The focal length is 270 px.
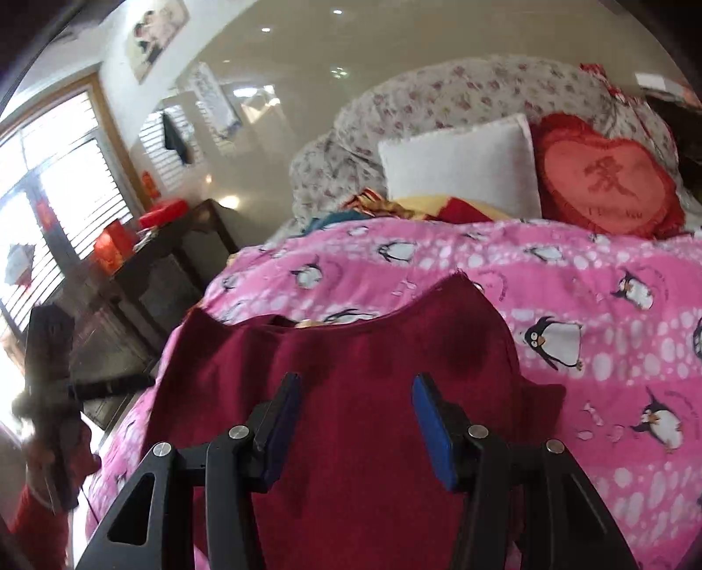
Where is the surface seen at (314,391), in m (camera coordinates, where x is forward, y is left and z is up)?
(0.195, 0.028, -0.060)

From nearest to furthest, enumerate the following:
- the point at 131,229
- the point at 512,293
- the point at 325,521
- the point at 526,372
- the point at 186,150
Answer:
the point at 325,521, the point at 526,372, the point at 512,293, the point at 186,150, the point at 131,229

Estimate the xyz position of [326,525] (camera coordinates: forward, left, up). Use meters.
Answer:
(0.125, 0.015, -0.130)

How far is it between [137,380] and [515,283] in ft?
1.150

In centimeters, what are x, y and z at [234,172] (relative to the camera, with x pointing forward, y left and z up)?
(130.2, 66.9, 79.1)

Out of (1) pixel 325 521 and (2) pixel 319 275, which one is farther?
(2) pixel 319 275

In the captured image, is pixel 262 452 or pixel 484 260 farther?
pixel 484 260

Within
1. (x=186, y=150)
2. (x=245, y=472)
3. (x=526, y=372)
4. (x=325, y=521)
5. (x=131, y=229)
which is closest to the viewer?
(x=245, y=472)

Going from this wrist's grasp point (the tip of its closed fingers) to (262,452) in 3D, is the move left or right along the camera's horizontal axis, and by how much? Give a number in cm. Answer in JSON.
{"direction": "left", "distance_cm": 2.8}

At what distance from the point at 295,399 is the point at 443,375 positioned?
0.103m

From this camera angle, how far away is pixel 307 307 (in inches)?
11.99

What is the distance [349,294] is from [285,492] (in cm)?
21.6

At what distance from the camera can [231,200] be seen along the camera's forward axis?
147.1 cm

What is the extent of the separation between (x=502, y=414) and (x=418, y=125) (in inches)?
28.85

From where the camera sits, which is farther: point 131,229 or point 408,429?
point 131,229

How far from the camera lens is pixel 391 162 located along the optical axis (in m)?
0.631

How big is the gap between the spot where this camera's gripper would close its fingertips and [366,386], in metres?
0.061

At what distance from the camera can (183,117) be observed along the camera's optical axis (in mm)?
1126

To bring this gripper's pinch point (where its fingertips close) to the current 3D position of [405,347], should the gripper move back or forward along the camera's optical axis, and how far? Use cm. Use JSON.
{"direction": "forward", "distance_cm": 6.5}

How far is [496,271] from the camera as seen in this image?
0.827 feet

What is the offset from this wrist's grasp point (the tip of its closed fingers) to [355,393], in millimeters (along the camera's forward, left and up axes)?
(56, -1, -21)

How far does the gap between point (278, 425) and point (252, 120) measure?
56.08 inches

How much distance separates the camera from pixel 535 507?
1.87 inches

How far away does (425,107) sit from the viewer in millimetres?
559

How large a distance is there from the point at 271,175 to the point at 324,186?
58.8 centimetres

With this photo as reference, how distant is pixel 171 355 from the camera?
254 millimetres

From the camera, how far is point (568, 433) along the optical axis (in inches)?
4.57
